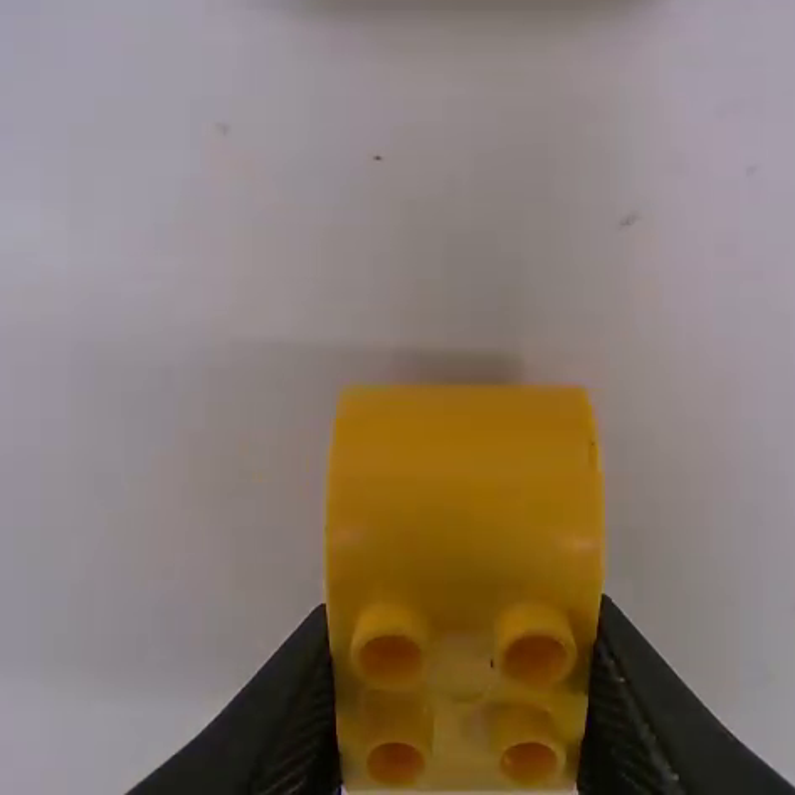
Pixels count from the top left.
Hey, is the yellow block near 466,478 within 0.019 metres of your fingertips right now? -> no
